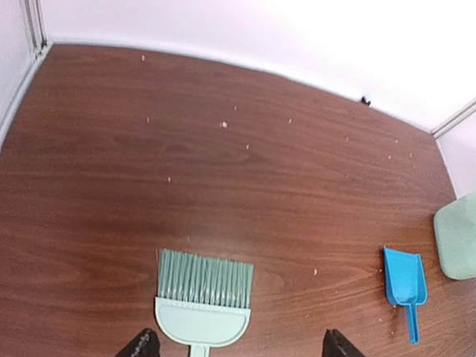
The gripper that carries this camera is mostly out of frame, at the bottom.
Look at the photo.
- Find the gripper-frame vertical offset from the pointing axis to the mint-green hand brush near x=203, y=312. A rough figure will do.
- It's 17cm down.
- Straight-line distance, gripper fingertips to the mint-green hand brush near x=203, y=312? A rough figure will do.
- Estimated at 24cm.
